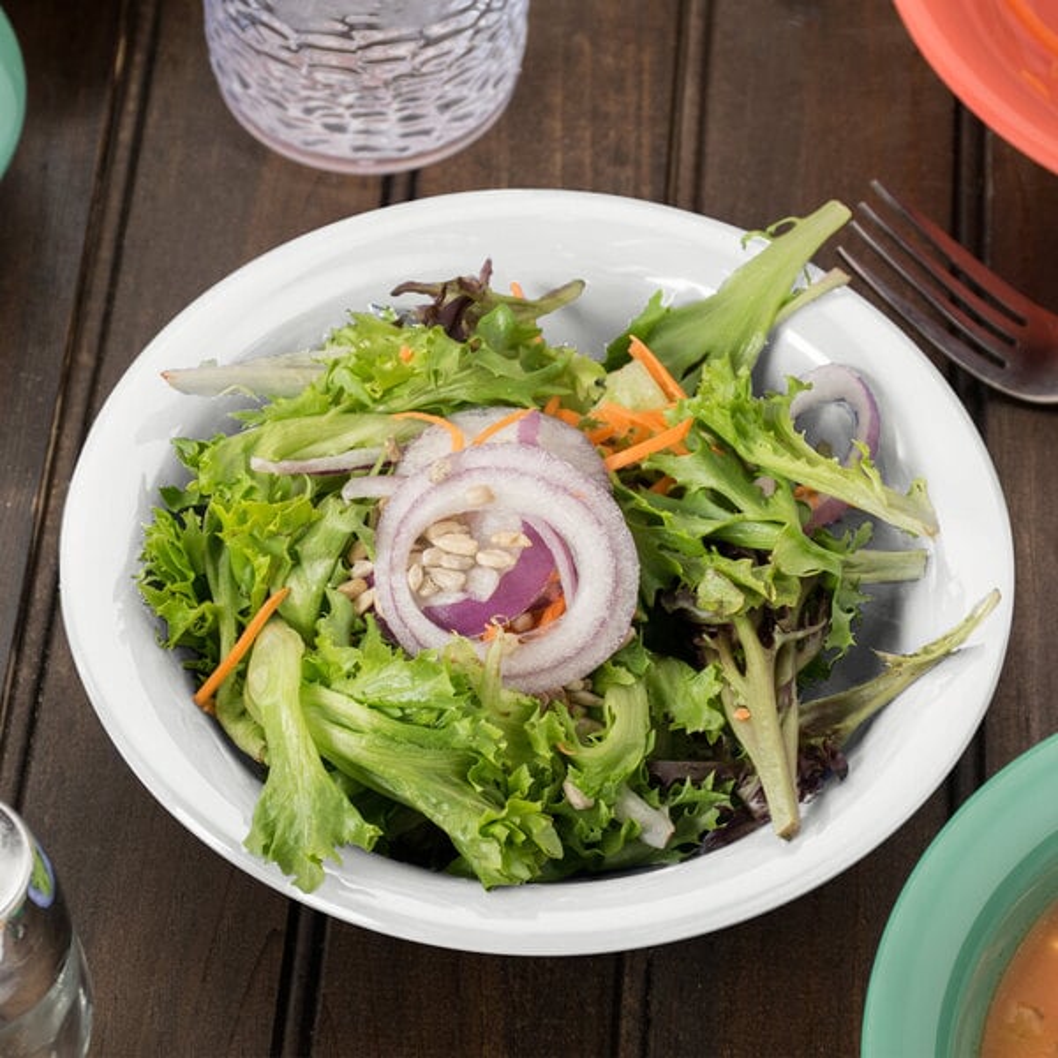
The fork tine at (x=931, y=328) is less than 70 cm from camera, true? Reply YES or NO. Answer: YES
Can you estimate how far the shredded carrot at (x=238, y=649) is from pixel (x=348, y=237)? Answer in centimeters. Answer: Approximately 9.5 cm
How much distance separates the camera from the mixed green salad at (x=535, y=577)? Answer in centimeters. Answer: Approximately 50.5 cm
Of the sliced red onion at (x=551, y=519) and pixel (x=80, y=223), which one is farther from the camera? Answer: Pixel (x=80, y=223)
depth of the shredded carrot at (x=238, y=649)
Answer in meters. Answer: Approximately 0.505 m
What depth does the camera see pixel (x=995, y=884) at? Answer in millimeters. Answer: Approximately 459 mm
